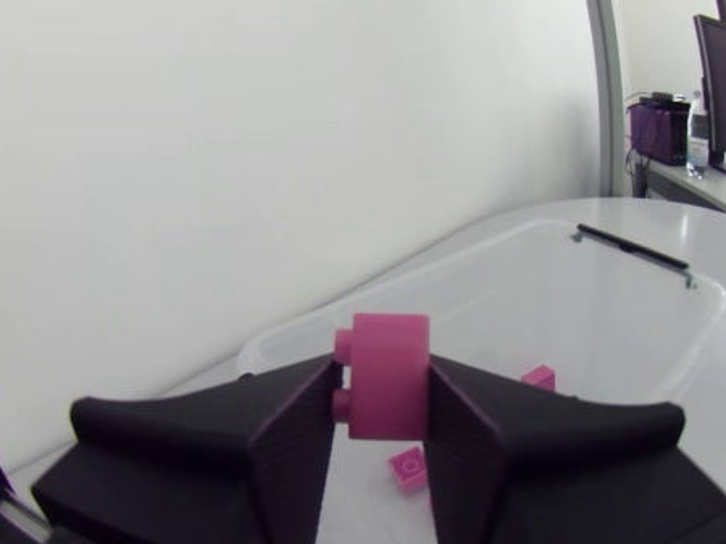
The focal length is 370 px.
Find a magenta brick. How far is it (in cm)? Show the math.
Position in the image: (384, 375)
Endpoints: (378, 438), (381, 313)
Size in pixels = √((381 − 378)² + (438 − 313)²) = 125 px
Physical size ≈ 3.4 cm
Depth = focal length × physical size ÷ size in pixels = 370 × 3.4 ÷ 125 = 10.1 cm
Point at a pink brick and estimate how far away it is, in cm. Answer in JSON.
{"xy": [405, 468], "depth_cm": 27.8}
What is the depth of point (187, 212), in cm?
42.9
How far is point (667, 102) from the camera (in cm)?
89.9
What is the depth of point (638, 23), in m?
1.32
